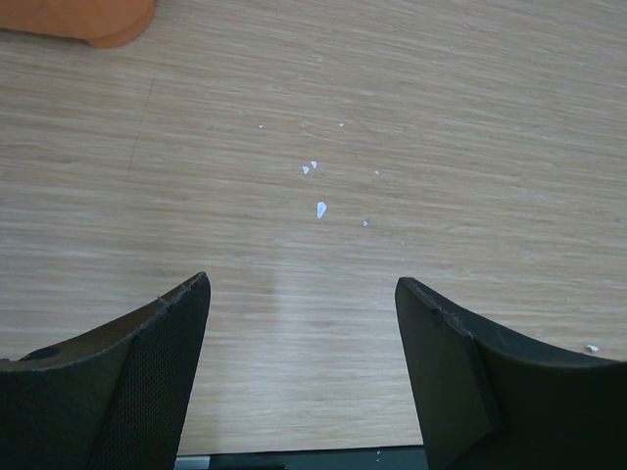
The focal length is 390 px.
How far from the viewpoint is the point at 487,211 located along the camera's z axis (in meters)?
0.416

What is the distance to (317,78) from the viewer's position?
387 mm

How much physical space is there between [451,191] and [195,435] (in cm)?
34.0

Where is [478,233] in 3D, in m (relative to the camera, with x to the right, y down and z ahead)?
(0.176, -0.004, 0.410)

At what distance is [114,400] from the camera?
0.074 m

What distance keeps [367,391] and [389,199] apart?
0.189 meters

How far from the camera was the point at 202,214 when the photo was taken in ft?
1.139

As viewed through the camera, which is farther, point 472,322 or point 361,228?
point 361,228

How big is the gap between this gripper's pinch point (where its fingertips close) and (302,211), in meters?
0.223

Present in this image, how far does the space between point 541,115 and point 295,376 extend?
403 millimetres

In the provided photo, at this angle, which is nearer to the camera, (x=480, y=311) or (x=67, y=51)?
(x=67, y=51)

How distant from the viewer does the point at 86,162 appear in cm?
33.0

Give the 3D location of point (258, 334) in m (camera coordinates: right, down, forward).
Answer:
(-0.051, 0.088, 0.347)

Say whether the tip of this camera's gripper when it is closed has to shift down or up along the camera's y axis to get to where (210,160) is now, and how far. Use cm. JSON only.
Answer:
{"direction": "up", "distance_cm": 8.9}

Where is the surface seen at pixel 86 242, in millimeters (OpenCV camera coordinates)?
(-193, 4, 323)

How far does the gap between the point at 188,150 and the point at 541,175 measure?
0.385 metres

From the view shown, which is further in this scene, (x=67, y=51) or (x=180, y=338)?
(x=67, y=51)

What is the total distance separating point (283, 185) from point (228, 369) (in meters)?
0.175

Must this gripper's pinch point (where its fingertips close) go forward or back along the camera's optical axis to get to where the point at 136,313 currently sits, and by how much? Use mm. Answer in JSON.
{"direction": "back", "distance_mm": 46}

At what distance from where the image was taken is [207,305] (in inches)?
5.76

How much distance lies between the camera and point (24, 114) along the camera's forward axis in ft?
1.057

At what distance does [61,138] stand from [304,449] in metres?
0.347

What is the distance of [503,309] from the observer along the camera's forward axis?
0.407m

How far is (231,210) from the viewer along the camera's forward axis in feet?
1.160

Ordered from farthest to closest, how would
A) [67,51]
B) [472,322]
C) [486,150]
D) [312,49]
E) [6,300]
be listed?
[486,150] > [312,49] > [67,51] > [6,300] > [472,322]

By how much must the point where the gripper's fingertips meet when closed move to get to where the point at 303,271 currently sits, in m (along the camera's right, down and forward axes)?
(-0.007, 0.014, 0.213)

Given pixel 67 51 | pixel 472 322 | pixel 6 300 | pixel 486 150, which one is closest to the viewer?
pixel 472 322
